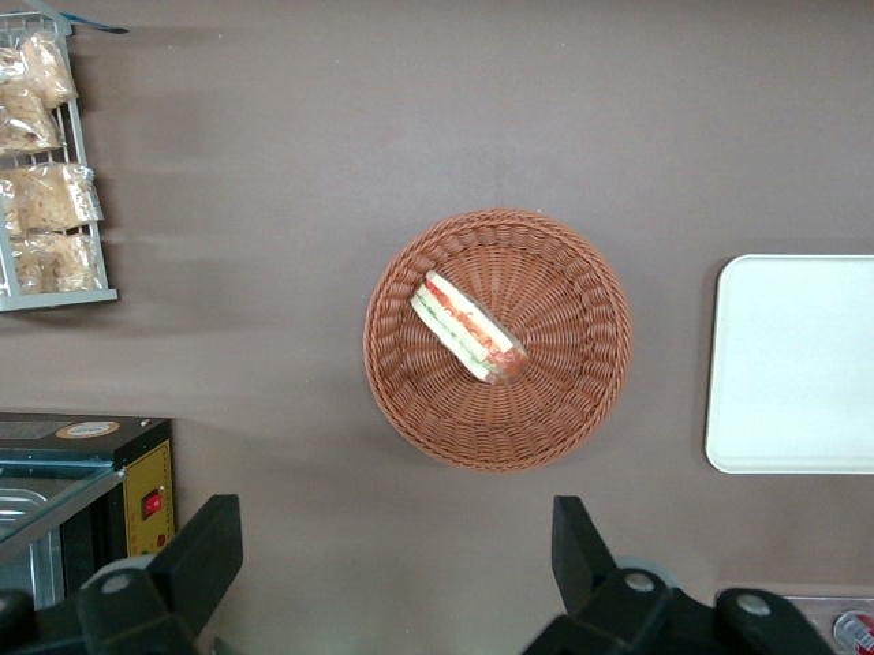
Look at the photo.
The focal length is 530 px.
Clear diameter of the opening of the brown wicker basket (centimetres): 27.6 centimeters
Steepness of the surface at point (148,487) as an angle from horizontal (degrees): 89 degrees
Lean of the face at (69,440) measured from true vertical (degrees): 3 degrees
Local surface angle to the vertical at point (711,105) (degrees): 90 degrees
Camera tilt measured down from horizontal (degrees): 83 degrees
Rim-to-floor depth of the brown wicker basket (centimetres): 4.5 centimeters
